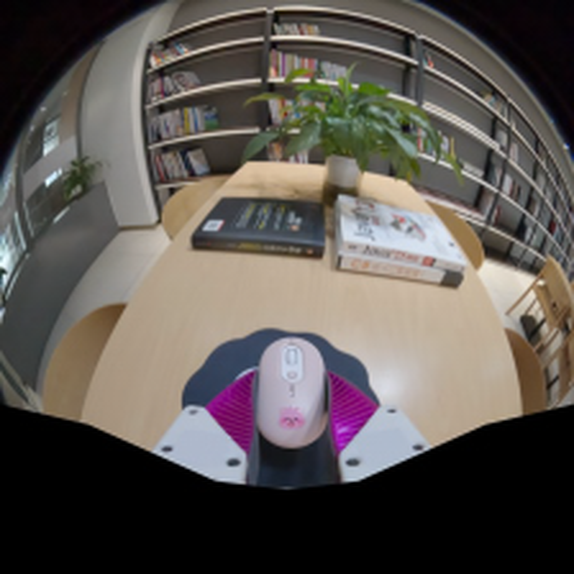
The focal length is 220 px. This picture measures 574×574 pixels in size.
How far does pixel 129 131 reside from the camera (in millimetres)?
1172

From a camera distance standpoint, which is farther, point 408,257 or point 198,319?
point 408,257

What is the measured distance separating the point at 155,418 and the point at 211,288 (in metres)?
0.212

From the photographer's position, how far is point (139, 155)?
4.539 ft

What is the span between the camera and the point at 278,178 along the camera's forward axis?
693mm

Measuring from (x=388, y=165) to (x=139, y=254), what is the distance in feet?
7.712

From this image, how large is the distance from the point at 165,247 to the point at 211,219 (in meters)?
1.604

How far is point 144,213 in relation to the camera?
1838 mm

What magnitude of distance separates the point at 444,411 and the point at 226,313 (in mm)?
329

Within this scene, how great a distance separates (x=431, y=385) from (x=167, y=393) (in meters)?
0.331

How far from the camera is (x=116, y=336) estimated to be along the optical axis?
0.849 ft

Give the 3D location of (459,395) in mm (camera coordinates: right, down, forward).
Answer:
(239, 152, 208)

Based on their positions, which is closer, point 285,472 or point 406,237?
point 285,472

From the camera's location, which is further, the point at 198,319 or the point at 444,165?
the point at 444,165

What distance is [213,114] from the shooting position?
1.411m

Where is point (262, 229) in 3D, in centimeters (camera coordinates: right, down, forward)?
(-4.6, -10.5, 40.1)

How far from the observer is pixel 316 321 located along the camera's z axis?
298 mm

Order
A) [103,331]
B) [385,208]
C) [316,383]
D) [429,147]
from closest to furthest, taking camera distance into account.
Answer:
[316,383] → [103,331] → [385,208] → [429,147]

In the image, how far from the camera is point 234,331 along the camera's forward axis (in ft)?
0.927

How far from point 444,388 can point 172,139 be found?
214.1 cm

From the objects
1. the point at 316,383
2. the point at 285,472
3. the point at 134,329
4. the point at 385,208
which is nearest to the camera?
the point at 316,383

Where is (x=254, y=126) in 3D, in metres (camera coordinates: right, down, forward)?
(-0.258, -1.263, 1.430)

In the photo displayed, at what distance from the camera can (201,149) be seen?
5.453ft
